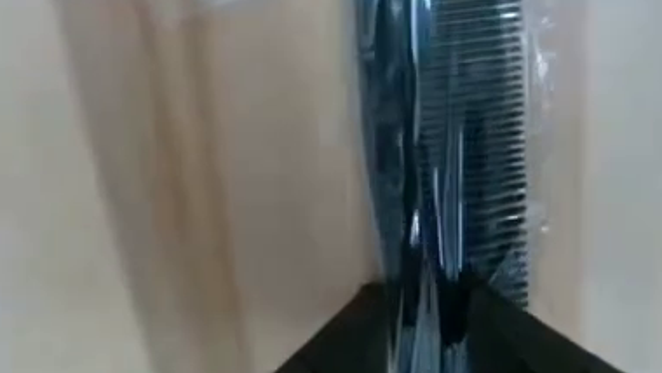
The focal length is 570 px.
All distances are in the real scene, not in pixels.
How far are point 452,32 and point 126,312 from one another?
0.071 meters

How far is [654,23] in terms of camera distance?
0.306ft

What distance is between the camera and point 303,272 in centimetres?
10.0

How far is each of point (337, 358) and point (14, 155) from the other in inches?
2.30

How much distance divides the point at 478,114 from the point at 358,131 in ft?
0.064

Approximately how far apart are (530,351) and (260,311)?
4.8cm

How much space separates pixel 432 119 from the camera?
0.294ft

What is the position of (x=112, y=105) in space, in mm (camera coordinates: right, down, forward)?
(-33, -12, 90)

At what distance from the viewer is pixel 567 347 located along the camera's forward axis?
0.075 metres

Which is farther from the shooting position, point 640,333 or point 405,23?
point 640,333

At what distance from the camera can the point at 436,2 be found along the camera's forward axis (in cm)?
8.5

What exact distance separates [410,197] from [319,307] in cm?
2.7

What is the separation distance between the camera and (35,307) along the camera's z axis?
0.320 feet

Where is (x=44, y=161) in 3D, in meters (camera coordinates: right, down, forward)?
(-0.044, -0.004, 0.091)

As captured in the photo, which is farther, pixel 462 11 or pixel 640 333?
pixel 640 333

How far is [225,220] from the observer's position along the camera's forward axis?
0.096 meters

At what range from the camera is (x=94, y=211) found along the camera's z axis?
0.309 ft

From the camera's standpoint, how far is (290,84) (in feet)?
0.299

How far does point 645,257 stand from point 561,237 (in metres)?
0.019

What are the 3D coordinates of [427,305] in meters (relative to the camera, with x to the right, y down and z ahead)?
(0.017, 0.021, 0.096)

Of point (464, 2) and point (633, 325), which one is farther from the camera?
point (633, 325)
